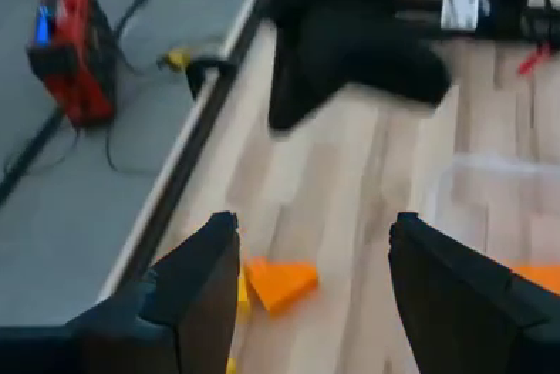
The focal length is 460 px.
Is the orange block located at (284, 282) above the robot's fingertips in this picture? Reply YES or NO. NO
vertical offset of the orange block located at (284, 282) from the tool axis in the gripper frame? 22.9 cm down
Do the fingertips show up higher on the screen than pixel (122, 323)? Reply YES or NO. YES
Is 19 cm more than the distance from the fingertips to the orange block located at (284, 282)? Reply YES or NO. NO
